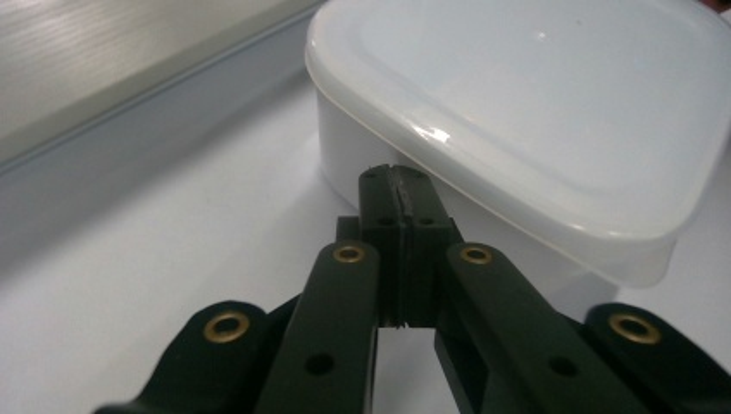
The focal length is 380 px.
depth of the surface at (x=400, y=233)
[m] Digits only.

0.085

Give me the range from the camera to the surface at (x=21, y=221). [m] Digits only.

0.136

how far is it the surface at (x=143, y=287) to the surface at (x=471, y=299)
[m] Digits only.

0.114

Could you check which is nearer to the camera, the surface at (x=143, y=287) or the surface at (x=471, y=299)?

surface at (x=471, y=299)

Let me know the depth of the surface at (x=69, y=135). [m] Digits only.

0.153

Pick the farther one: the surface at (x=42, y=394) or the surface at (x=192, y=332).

surface at (x=42, y=394)

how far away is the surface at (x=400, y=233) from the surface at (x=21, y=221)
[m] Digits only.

0.143

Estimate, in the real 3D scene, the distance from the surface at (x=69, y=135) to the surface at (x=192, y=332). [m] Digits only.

0.141

